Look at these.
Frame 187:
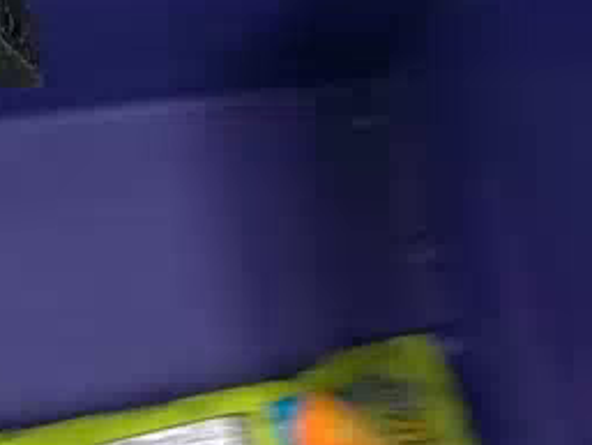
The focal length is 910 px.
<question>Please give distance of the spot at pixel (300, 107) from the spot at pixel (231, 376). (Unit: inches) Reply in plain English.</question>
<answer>About 5.4 inches.</answer>
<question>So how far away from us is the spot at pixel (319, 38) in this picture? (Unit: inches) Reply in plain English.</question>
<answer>Looks like 16.3 inches.</answer>
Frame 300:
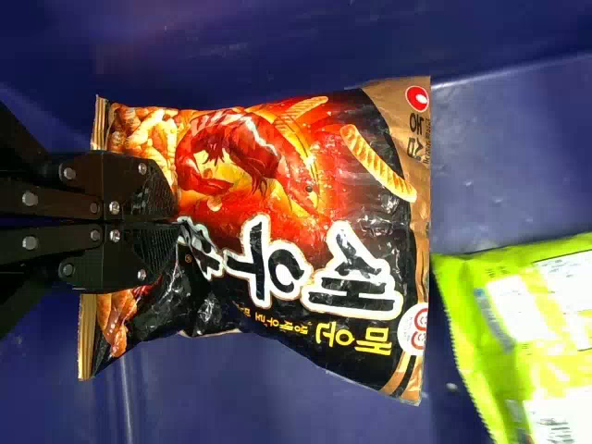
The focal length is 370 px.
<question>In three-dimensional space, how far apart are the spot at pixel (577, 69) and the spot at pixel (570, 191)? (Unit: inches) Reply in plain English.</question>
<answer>Best guess: 3.5 inches.</answer>
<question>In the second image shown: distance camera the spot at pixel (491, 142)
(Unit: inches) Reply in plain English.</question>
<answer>About 10.0 inches.</answer>
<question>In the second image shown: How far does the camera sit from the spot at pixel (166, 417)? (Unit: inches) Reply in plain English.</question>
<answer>Looks like 9.6 inches.</answer>
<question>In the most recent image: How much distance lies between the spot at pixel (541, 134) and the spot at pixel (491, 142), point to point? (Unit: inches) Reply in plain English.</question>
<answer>Estimated: 1.3 inches.</answer>
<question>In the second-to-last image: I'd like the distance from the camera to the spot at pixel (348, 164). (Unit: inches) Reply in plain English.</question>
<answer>I'd say 17.9 inches.</answer>
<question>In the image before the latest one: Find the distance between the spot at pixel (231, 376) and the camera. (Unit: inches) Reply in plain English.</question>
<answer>Maybe 16.7 inches.</answer>
